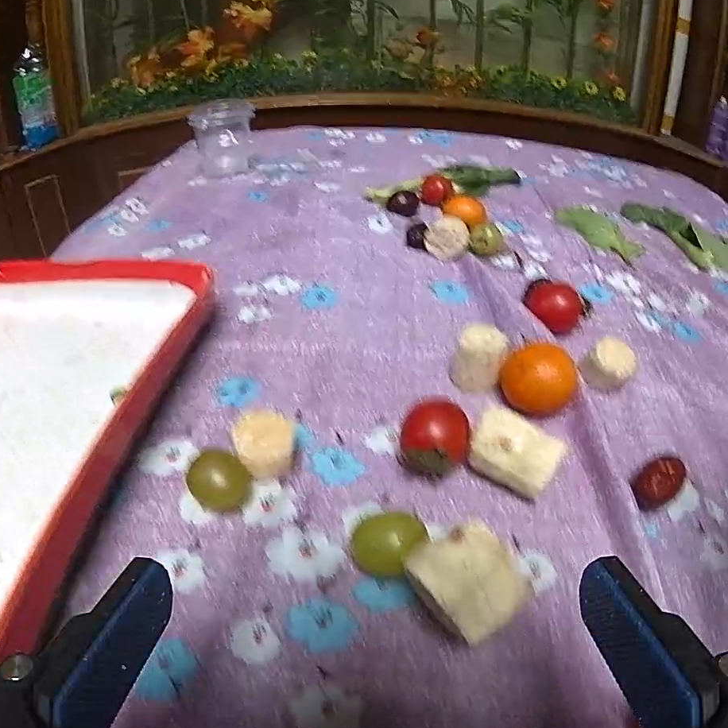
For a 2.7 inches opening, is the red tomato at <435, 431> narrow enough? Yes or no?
Yes.
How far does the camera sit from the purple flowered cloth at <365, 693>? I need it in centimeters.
13.6 centimeters, roughly.
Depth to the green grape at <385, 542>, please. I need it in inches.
I'd say 6.2 inches.
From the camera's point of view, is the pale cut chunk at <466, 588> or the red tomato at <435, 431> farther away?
The red tomato is the more distant one.
